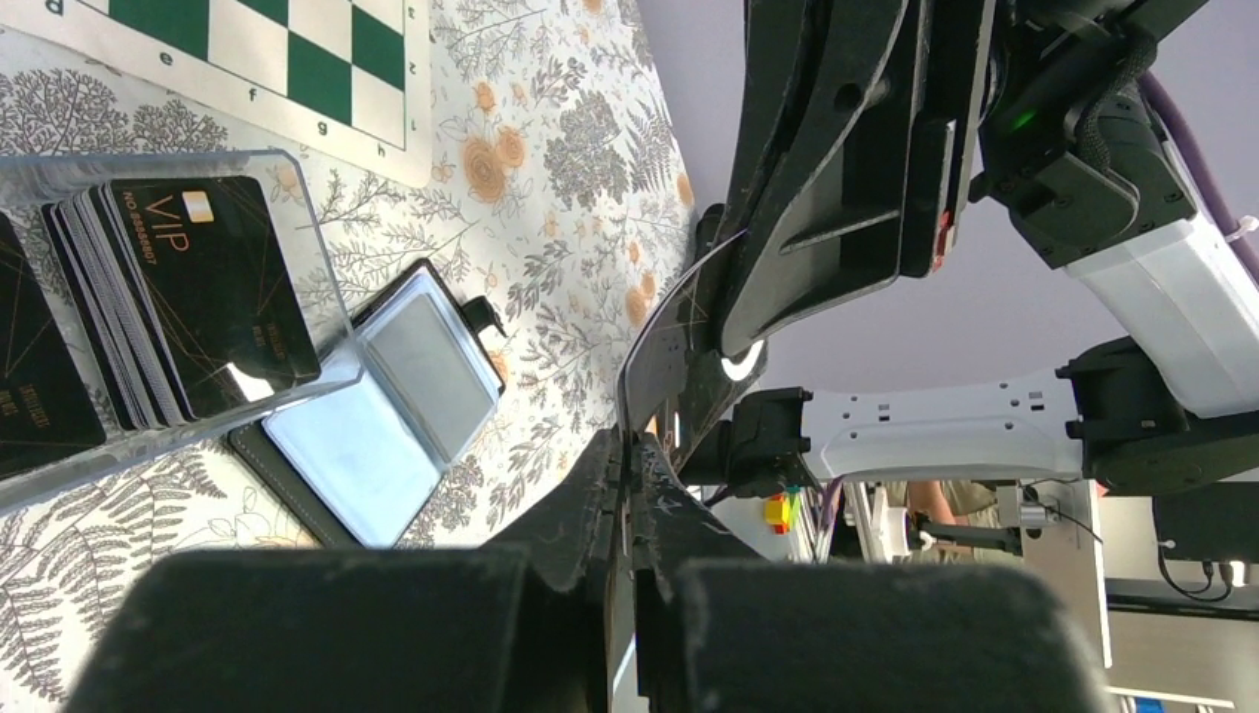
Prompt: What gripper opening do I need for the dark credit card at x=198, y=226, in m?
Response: 0.050 m

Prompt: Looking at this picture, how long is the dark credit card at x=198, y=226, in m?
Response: 0.075 m

